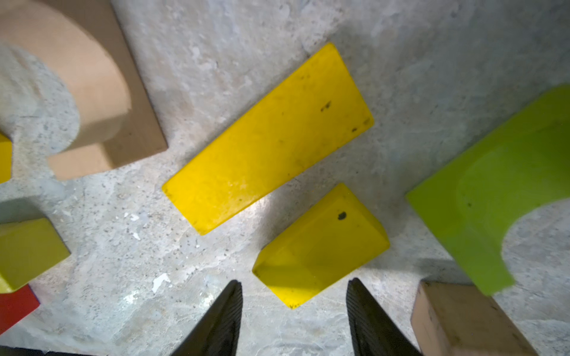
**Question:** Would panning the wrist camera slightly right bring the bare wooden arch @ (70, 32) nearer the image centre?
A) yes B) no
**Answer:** B) no

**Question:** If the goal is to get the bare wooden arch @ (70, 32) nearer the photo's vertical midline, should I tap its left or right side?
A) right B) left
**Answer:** B) left

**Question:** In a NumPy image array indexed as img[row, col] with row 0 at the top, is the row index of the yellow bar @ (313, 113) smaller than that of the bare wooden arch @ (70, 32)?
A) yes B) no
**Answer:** B) no

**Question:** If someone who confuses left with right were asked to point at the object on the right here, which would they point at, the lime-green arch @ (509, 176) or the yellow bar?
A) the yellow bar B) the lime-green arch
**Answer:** A) the yellow bar

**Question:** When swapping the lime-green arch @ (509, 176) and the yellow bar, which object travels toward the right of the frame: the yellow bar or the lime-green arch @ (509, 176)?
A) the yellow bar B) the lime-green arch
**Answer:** A) the yellow bar

